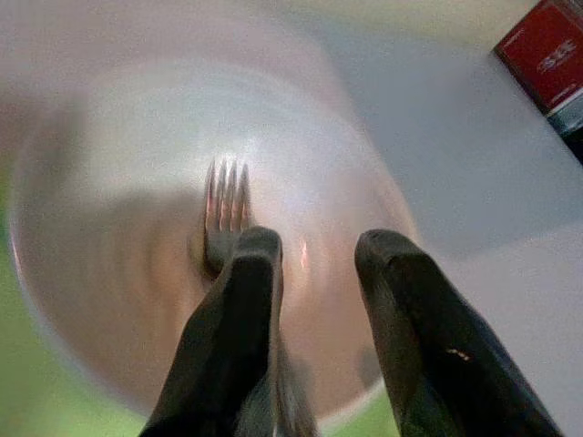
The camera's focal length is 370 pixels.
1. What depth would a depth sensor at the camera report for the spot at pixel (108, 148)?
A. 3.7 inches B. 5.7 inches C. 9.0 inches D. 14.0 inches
B
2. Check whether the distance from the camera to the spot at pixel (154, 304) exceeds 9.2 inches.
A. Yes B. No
B
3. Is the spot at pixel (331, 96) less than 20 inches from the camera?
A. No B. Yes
B
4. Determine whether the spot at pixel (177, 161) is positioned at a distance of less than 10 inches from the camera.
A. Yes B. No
A
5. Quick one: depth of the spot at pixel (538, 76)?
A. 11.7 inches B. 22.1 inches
B
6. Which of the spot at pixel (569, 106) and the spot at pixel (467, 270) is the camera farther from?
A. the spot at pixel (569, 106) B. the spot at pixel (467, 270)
A
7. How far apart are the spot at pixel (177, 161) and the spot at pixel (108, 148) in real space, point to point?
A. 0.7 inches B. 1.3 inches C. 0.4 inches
B
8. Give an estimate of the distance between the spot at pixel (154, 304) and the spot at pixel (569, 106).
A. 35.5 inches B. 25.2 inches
B
